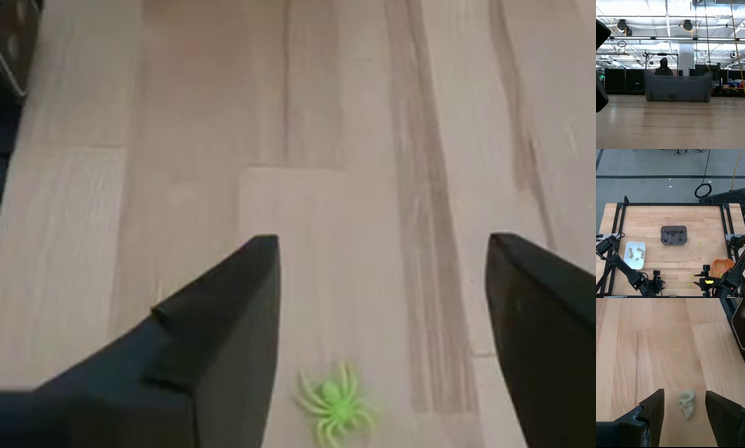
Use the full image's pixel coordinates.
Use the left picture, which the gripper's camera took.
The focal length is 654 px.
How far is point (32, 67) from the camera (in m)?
0.286
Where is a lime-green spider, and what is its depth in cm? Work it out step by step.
Pixel: (332, 400)
Endpoints: (310, 417), (363, 393)
Size in the image = sqrt((363 - 310)^2 + (417 - 393)^2) = 58 px
Physical size ≈ 2.3 cm
Depth = focal length * physical size / size in the image = 654 * 2.3 / 58 = 25.9 cm
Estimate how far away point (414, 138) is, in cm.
31.6
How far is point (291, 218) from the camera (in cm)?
28.7
